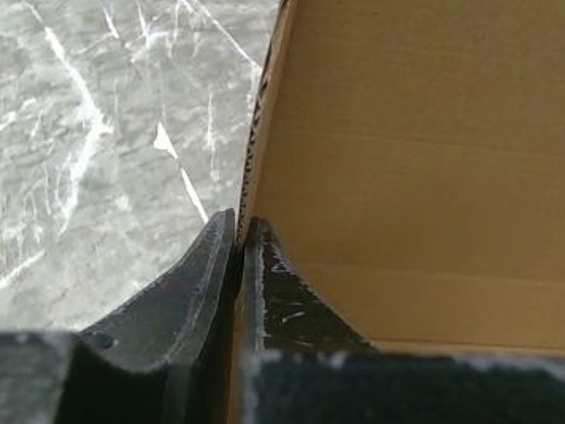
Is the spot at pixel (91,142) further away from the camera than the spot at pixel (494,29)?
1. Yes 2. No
1
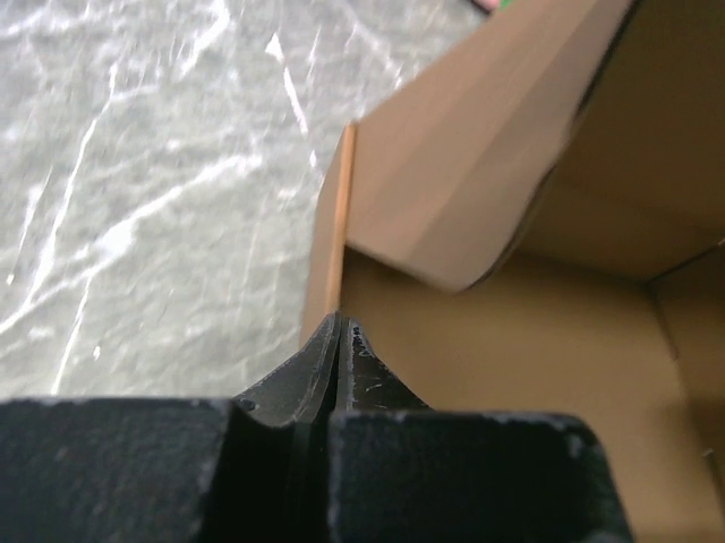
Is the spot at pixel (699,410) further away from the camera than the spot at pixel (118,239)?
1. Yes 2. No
1
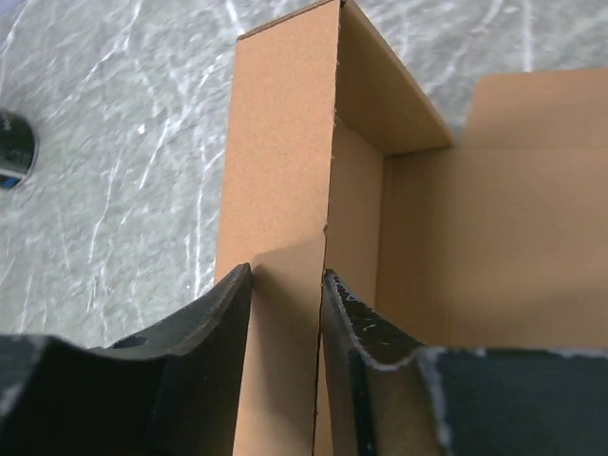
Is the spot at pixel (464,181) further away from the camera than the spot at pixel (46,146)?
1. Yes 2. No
2
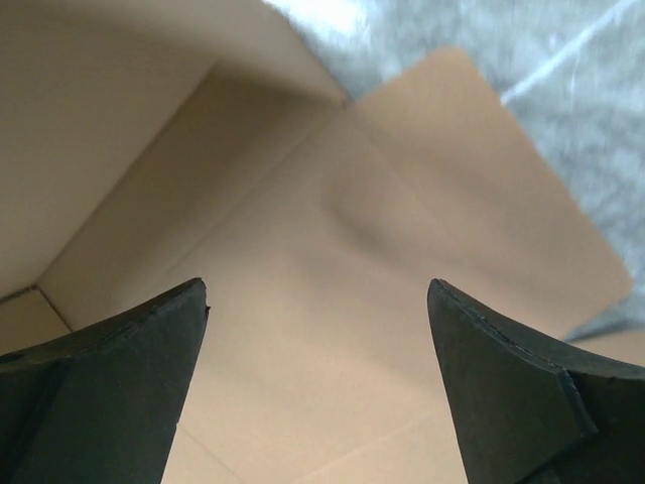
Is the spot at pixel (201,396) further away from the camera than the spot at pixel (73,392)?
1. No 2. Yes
2
